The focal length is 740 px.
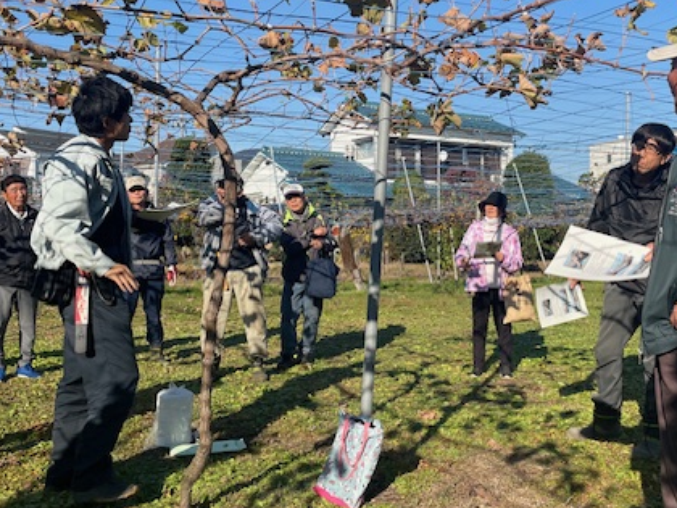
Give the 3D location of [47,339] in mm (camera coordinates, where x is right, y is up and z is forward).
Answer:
(-4053, -1193, 10769)

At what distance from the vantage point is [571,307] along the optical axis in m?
5.44

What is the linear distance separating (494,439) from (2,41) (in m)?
3.96

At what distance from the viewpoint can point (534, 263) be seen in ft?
92.5

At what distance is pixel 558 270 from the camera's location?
4.30 meters

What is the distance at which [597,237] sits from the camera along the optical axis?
14.5 ft

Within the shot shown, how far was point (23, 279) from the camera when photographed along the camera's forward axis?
751 centimetres

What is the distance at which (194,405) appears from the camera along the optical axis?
6322 mm

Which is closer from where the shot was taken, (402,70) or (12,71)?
(402,70)

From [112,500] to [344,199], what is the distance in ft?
56.7

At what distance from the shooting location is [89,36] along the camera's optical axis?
3.63 meters

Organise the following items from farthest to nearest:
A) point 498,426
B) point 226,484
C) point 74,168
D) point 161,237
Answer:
1. point 161,237
2. point 498,426
3. point 226,484
4. point 74,168

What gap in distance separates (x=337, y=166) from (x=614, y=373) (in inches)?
725

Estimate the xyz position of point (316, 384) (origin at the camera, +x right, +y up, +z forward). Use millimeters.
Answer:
(-202, -1266, 7218)

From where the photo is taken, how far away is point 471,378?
7.46m

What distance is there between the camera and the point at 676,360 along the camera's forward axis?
2712 millimetres

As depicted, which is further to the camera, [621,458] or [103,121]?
[621,458]

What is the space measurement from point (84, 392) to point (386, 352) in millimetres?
5472

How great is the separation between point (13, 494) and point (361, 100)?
3.11 m

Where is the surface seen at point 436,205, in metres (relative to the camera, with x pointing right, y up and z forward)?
(3.12, 1.54, 23.27)

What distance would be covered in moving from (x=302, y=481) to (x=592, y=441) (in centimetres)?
210

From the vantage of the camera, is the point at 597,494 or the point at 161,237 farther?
the point at 161,237

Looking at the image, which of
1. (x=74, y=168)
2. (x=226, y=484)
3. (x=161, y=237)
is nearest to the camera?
(x=74, y=168)
